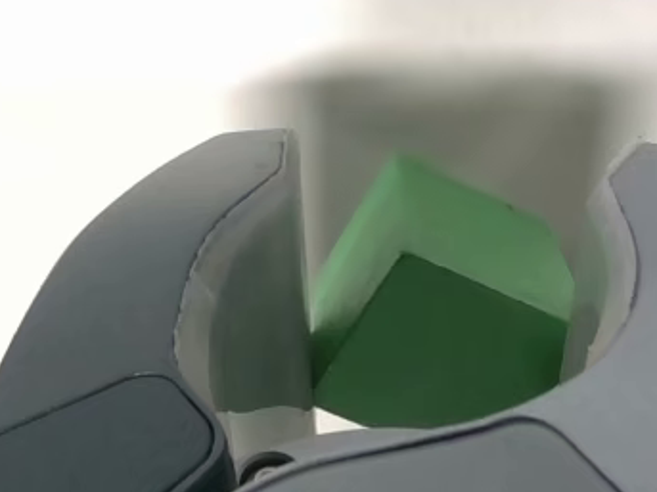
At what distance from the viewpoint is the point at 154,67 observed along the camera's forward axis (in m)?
0.173

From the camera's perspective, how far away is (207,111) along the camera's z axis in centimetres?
17.8

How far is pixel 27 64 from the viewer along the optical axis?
0.173 meters

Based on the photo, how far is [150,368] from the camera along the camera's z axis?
75 millimetres

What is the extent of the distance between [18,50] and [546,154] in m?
0.128

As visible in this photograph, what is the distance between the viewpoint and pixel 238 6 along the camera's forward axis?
16.4 centimetres

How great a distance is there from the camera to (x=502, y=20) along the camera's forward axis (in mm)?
163

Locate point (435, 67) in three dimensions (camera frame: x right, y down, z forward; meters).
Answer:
(0.024, -0.041, 0.170)

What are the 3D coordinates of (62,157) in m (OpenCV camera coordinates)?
(-0.068, -0.023, 0.187)

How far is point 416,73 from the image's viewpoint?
0.171 m

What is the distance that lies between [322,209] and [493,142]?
0.045 meters

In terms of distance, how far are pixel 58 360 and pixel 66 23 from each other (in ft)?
0.379

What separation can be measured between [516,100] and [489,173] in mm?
20

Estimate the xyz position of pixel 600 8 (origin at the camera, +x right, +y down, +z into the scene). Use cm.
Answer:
(5.9, -5.1, 16.1)

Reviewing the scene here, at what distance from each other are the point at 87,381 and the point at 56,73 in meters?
0.121

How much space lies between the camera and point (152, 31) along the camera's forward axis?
168mm

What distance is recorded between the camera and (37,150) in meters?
0.186

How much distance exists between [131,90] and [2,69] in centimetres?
3.2
